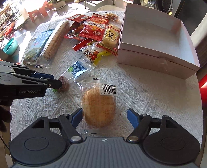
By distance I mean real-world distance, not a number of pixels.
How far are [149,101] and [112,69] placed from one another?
0.11m

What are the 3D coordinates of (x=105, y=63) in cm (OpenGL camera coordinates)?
(0.5, 4.9, -22.4)

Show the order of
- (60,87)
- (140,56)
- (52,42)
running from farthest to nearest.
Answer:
(52,42), (60,87), (140,56)

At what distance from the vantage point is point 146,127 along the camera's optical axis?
0.223 feet

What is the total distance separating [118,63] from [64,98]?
14.8 centimetres

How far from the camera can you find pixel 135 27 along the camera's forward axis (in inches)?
9.95

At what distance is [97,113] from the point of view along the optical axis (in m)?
0.13

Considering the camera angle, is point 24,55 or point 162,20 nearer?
point 162,20

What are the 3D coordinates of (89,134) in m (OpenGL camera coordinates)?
(-0.029, -0.101, -0.175)

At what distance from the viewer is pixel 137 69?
0.21 m

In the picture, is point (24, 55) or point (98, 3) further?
point (98, 3)

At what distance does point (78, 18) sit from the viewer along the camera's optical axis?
0.830 feet

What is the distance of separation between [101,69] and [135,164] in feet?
0.66

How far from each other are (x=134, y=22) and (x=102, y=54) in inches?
6.64

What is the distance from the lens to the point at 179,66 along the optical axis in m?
0.16

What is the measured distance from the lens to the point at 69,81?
0.707ft

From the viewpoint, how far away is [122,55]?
0.19 meters
